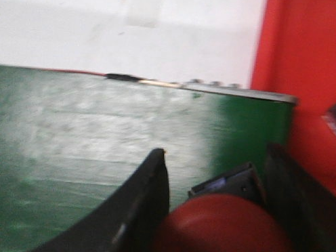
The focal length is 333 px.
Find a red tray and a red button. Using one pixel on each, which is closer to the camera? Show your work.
Red tray: pixel (324, 28), depth ≈ 30.8 cm
Red button: pixel (219, 225), depth ≈ 8.4 cm
Compare the depths: 8.4 < 30.8
Closer to the camera: red button
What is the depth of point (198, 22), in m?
0.313
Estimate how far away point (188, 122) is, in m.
0.223
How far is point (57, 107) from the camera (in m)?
0.229
